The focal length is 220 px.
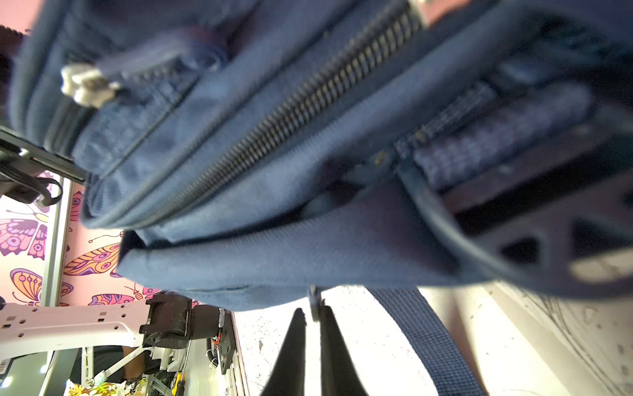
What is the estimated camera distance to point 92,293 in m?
0.657

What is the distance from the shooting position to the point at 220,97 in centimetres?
5.6

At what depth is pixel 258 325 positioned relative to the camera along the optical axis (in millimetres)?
347

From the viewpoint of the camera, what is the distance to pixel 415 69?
0.157 feet

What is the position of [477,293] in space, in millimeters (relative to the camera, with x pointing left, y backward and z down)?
(-92, -122, 52)

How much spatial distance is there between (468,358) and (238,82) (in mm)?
164

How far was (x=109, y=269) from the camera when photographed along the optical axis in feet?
2.188

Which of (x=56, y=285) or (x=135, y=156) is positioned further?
(x=56, y=285)

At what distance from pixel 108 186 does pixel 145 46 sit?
52 millimetres

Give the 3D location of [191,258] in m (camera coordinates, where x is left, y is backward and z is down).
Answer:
(0.040, -0.075, 0.021)

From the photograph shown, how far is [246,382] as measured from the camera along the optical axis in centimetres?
34.9

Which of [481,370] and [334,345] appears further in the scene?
[481,370]

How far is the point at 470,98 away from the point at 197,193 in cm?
7.6

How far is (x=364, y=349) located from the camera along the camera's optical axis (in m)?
0.176

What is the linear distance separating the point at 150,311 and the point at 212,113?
527 millimetres

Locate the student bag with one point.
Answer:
(240,261)

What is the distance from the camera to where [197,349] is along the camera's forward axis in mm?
652
